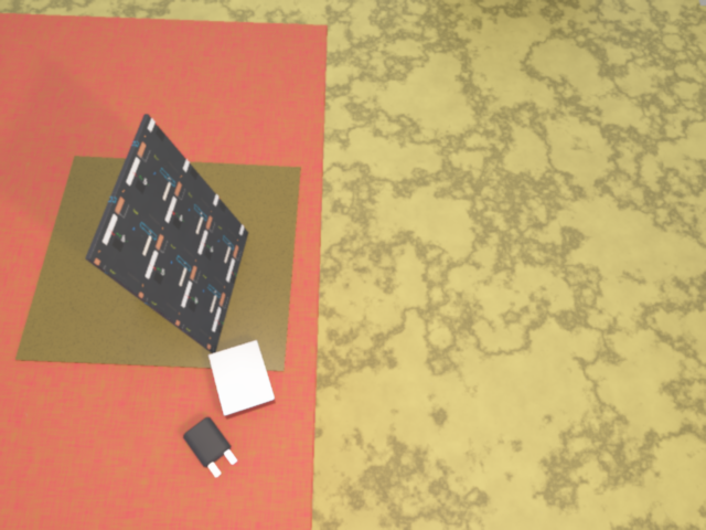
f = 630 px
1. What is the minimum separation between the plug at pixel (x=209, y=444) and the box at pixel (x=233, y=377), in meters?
0.013 m
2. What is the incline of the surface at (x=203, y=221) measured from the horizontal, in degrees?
69°
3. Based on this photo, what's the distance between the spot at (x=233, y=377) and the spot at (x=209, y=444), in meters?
0.081 m
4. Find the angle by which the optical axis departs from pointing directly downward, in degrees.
28°
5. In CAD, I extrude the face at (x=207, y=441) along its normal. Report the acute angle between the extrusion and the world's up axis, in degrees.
0°
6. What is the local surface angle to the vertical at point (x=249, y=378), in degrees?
90°
